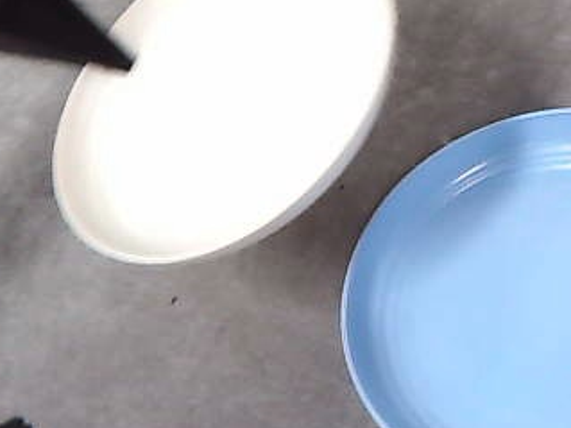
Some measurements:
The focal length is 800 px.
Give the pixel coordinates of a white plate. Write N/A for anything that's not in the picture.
(226, 90)
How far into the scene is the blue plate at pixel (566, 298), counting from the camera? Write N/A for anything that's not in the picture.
Around 37.6 centimetres
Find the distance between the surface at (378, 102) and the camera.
Around 34.5 centimetres
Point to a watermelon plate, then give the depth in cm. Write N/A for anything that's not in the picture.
N/A
